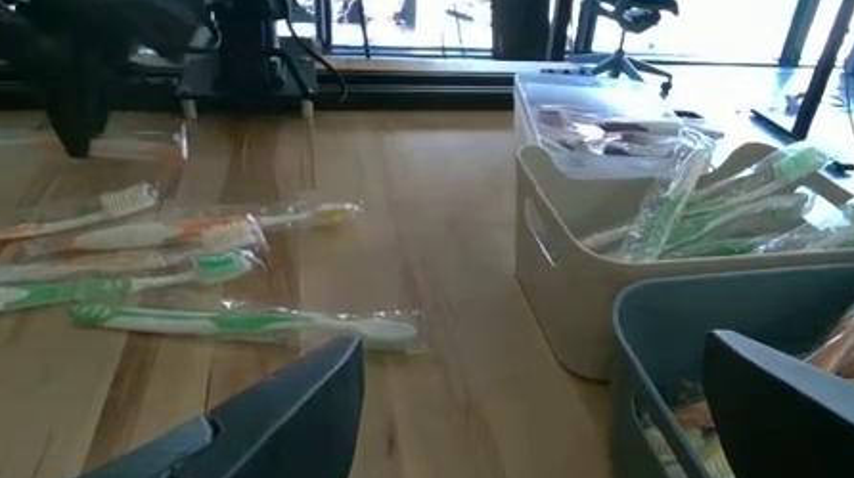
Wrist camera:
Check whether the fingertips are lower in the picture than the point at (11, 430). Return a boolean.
False
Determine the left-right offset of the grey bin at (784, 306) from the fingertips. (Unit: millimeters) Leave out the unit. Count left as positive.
-132
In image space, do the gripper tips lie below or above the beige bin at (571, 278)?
Below
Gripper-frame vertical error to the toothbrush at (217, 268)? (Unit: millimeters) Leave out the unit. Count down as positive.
86
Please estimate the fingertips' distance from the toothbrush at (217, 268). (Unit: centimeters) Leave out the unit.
31.3
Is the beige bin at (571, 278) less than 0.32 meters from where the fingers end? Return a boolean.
True
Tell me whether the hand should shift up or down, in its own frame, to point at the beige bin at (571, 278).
down
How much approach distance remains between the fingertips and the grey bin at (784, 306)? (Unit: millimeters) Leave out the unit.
174
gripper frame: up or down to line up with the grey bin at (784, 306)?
down
